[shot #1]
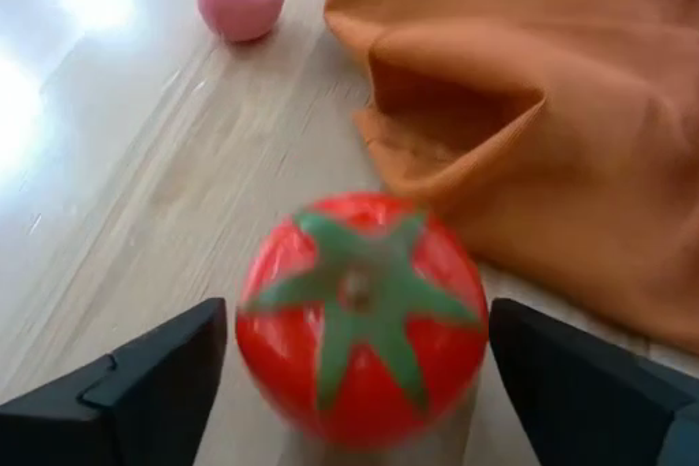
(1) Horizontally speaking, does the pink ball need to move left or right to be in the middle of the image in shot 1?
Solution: right
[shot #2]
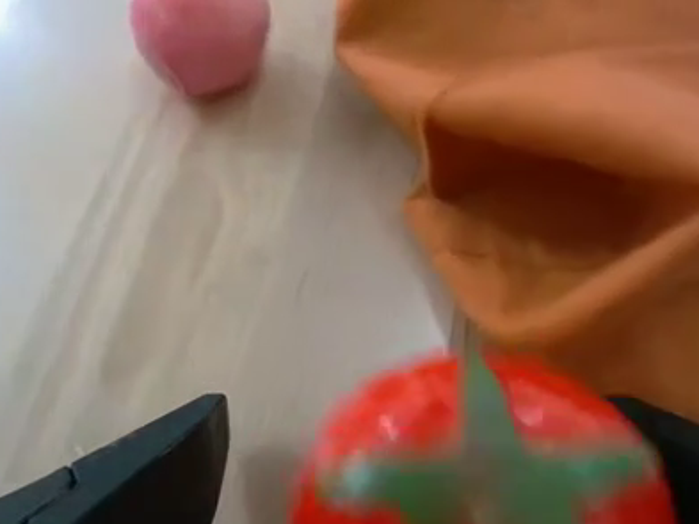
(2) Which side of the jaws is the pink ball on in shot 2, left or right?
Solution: left
